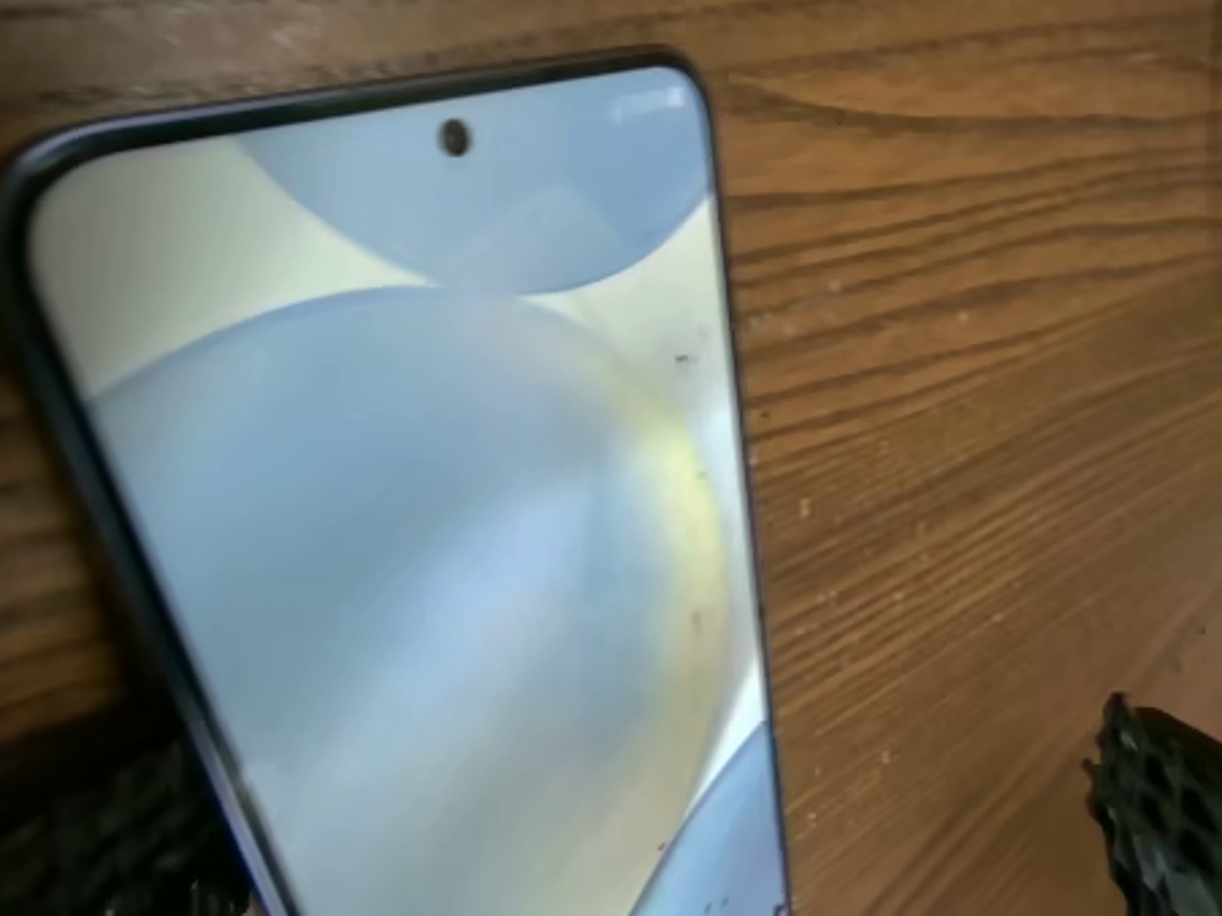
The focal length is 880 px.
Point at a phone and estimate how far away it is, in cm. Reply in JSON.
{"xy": [364, 294], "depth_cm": 8.6}
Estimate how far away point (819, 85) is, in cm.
12.8
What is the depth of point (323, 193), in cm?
8.2
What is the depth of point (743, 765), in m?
0.144
